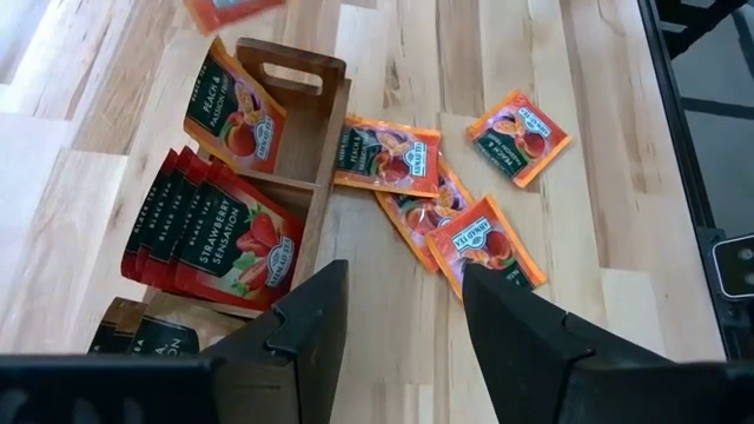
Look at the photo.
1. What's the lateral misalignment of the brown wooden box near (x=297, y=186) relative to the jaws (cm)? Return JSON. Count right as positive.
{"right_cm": -5.9}
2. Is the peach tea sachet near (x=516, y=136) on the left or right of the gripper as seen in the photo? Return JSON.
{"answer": "right"}
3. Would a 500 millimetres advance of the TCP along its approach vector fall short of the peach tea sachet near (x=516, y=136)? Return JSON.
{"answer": false}
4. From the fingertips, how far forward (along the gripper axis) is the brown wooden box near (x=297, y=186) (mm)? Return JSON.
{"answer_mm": 121}
